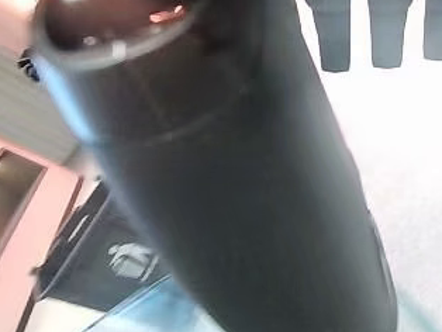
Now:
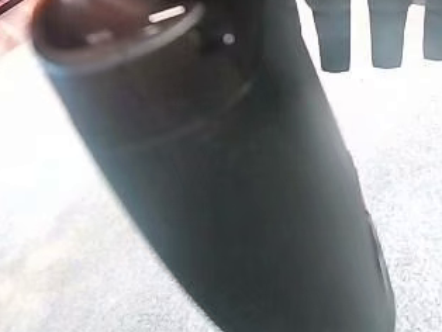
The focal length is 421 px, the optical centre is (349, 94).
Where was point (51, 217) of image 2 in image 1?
hidden
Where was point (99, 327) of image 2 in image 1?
hidden
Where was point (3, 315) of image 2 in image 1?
hidden
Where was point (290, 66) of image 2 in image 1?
on the gripper
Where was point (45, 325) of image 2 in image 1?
hidden
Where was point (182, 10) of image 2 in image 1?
moved
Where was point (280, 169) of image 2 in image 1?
on the gripper
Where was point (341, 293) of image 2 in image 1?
on the gripper
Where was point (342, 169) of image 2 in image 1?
on the gripper
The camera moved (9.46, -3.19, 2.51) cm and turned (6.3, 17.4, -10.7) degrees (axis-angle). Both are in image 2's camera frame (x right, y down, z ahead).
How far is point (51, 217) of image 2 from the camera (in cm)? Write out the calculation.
Match in image 1: hidden, so can't triangulate
Depth by eye: about 96.4 cm
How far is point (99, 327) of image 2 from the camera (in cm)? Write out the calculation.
Match in image 1: hidden, so can't triangulate
Depth by eye: about 64.4 cm
